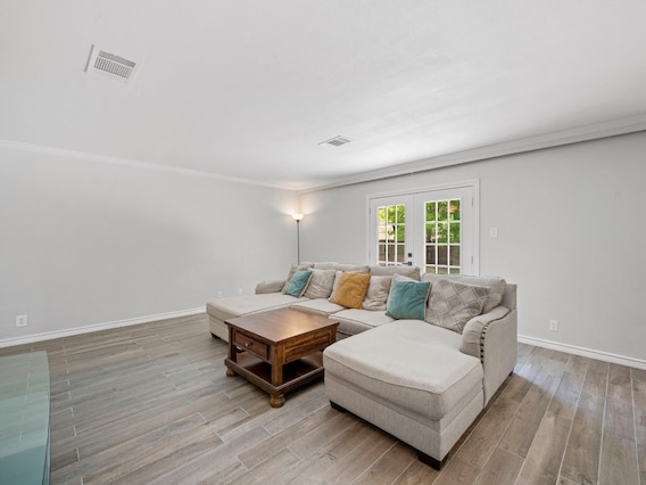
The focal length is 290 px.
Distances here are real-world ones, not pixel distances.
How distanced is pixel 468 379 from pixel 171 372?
2575mm

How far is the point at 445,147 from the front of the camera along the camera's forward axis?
3.61 m

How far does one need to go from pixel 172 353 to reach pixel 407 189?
3.85 metres

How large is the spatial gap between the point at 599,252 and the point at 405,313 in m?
2.18

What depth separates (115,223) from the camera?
426 centimetres

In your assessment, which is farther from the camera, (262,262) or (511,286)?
(262,262)

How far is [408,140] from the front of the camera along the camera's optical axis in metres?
3.40

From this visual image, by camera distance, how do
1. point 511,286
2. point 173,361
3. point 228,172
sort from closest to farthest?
point 511,286 → point 173,361 → point 228,172

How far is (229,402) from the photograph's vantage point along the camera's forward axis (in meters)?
2.28

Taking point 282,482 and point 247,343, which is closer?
point 282,482

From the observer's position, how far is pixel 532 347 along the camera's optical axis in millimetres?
3204

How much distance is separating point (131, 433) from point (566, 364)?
378 cm

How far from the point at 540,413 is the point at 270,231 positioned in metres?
5.01

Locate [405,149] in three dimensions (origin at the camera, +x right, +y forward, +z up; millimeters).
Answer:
(1098, 3737, 1220)

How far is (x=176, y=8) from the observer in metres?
1.53

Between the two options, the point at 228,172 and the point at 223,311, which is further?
the point at 228,172

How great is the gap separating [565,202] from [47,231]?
621 centimetres

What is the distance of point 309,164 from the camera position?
450cm

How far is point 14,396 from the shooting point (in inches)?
70.0

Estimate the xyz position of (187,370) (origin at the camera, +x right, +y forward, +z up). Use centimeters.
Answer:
(-129, 283, -122)

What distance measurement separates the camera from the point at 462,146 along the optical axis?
3546mm

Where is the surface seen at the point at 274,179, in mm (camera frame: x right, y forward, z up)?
(-904, 5592, 1216)

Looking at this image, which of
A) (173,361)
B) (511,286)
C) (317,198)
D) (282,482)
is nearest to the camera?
(282,482)
